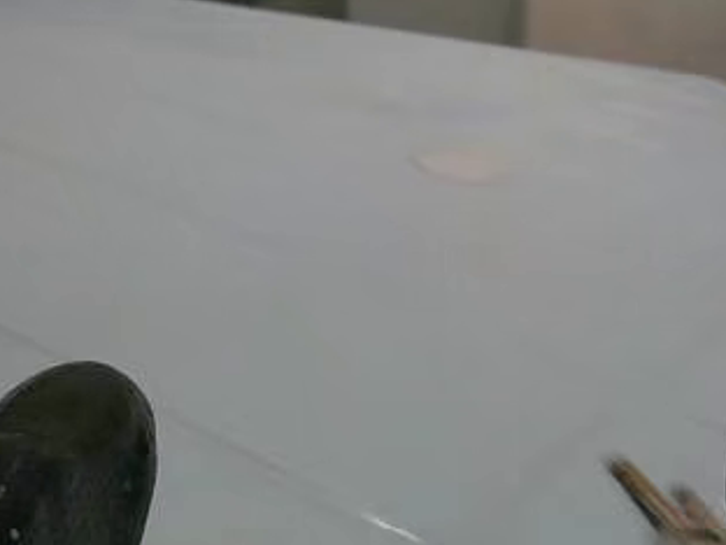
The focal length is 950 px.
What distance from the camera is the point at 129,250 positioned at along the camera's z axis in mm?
334

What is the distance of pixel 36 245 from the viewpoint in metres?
0.324

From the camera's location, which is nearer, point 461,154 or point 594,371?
point 594,371

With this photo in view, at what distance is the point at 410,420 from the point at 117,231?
14.6cm

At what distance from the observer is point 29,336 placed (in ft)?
0.875

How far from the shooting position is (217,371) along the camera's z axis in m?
0.267

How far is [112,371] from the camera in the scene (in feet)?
0.326

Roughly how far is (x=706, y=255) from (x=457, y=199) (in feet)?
0.391

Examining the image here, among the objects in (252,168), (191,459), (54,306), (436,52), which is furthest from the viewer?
(436,52)

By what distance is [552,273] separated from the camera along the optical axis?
0.384 m

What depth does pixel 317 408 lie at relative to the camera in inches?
10.21

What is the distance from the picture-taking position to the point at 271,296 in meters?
0.318

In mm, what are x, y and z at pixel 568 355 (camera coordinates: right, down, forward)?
(71, 28, 318)

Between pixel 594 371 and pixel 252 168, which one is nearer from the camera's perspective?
pixel 594 371

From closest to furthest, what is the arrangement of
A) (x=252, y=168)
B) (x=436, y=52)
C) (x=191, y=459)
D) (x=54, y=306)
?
1. (x=191, y=459)
2. (x=54, y=306)
3. (x=252, y=168)
4. (x=436, y=52)

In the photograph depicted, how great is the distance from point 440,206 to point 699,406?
173 millimetres

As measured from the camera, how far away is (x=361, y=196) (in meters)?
0.430

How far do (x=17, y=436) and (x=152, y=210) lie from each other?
11.87 inches

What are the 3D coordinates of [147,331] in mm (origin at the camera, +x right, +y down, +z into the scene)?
(-64, 18, 281)

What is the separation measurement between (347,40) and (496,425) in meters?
0.534

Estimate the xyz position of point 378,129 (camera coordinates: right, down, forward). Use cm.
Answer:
(1.0, -8.0, 53.6)

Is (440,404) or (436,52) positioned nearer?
(440,404)

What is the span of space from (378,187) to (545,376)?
17.0 cm
